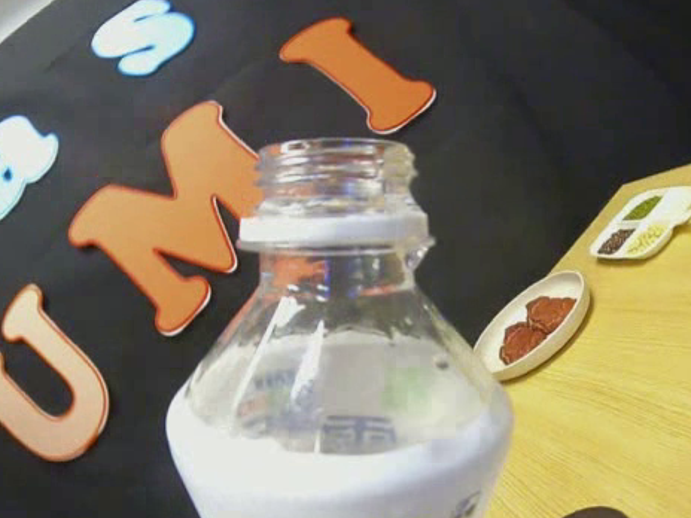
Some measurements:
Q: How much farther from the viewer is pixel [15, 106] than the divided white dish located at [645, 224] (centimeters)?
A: It's 18.9 centimetres farther away.
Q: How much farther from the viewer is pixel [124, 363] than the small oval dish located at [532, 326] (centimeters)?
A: It's 11.5 centimetres farther away.
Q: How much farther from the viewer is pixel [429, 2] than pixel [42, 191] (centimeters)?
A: It's 12.8 centimetres farther away.
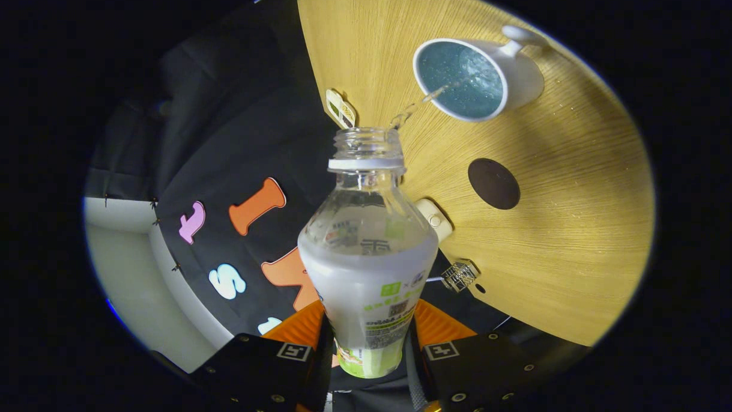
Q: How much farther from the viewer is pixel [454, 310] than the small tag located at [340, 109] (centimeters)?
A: It's 17.0 centimetres farther away.
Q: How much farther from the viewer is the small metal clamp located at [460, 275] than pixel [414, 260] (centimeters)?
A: It's 42.3 centimetres farther away.
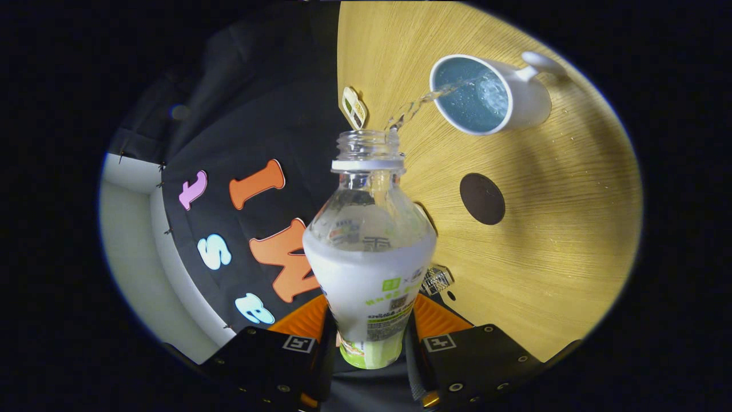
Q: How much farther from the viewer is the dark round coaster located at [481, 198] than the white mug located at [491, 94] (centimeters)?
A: It's 14.7 centimetres farther away.
